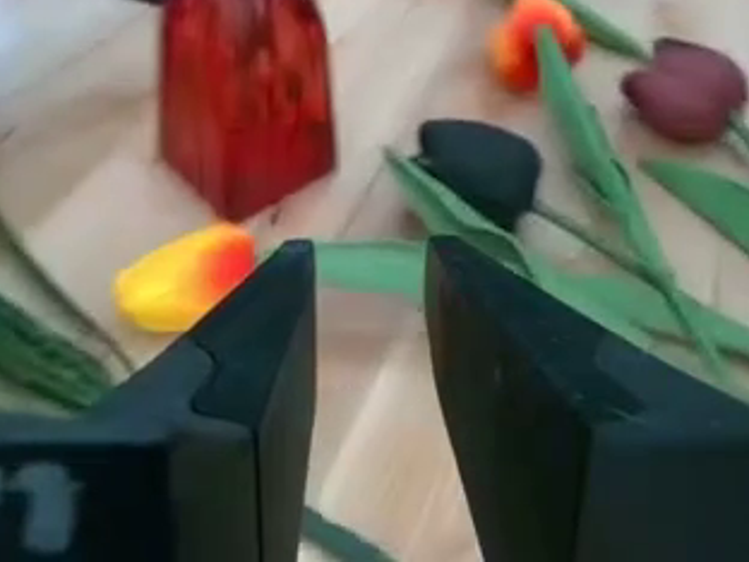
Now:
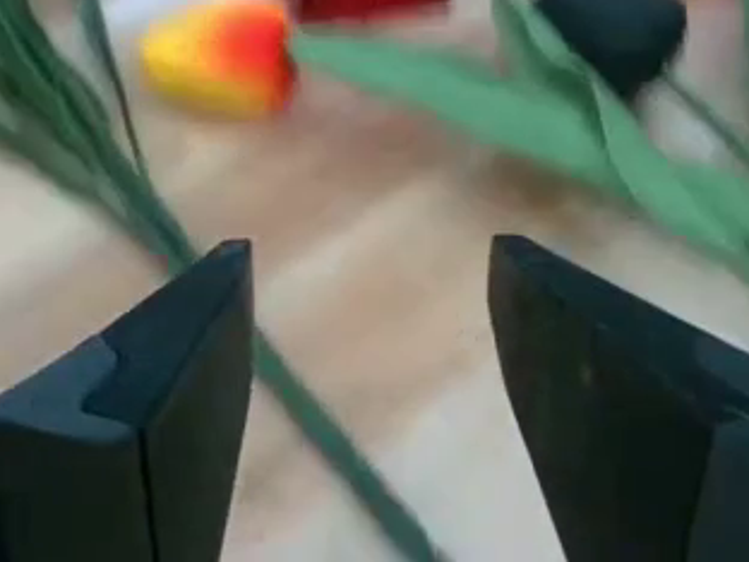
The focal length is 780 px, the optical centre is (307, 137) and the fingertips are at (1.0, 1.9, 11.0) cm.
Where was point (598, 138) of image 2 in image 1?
[524, 272]
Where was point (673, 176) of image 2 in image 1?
[566, 281]
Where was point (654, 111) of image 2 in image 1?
[525, 229]
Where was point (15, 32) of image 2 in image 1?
out of view
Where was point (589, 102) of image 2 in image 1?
[509, 247]
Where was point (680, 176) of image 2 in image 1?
[570, 280]
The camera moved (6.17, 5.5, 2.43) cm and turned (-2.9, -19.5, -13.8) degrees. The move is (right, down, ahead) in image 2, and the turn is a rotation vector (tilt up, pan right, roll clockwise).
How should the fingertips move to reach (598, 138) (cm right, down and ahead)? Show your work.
Match in image 1: (524, 272)
Lens distortion: small
With the camera's turn undone = (524, 272) rotated by (2.9, 19.5, 13.8) degrees = (803, 341)
Parallax in x = 803 − 598 = 205 px
Pixels from centre = 803 − 307 = 496 px
Depth = (focal length × move right − pixels from centre × move ahead) / parallax = (780 × 6.17 − 496 × 2.43) / 205 = (4812.6 − 1205.28) / 205 = 3607.32 / 205 = 17.6 cm
Right of the camera = (x − centre x) × depth / focal length = (598 − 307) × 17.6 / 780 = 6.6 cm
Down from the camera = (y − centre y) × depth / focal length = (138 − 137) × 17.6 / 780 = 0.0 cm
From the fingertips = (right, down, depth) − fingertips = (6.6, 0.0, 17.6) − (1.0, 1.9, 11.0) = (5.6, -1.9, 6.6) cm
Between the fingers? no
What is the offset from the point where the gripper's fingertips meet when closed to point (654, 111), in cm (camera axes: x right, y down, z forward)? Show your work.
Match in image 1: (525, 229)
Lens distortion: small
With the camera's turn undone = (525, 229) rotated by (2.9, 19.5, 13.8) degrees = (819, 294)
Parallax in y = 294 − 111 = 183 px
Pixels from centre = 294 − 137 = 157 px
Depth = (focal length × move down − pixels from centre × move ahead) / parallax = (780 × 5.5 − 157 × 2.43) / 183 = (4290 − 381.51) / 183 = 3908.49 / 183 = 21.4 cm
Right of the camera = (x − centre x) × depth / focal length = (654 − 307) × 21.4 / 780 = 9.5 cm
Down from the camera = (y − centre y) × depth / focal length = (111 − 137) × 21.4 / 780 = -0.7 cm
From the fingertips = (right, down, depth) − fingertips = (9.5, -0.7, 21.4) − (1.0, 1.9, 11.0) = (8.5, -2.6, 10.4) cm
Between the fingers? no
